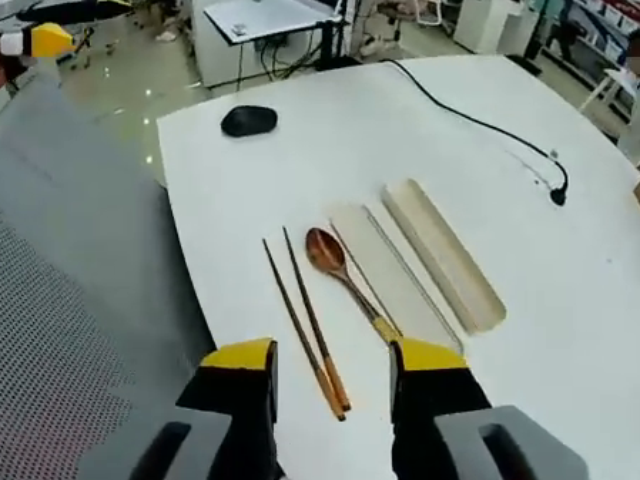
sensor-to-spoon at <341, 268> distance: 35.4cm
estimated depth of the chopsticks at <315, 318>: 32.7cm
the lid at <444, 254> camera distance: 36.7cm
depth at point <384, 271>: 36.2cm
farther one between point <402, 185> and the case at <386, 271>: Point <402, 185>
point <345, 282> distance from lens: 35.4cm
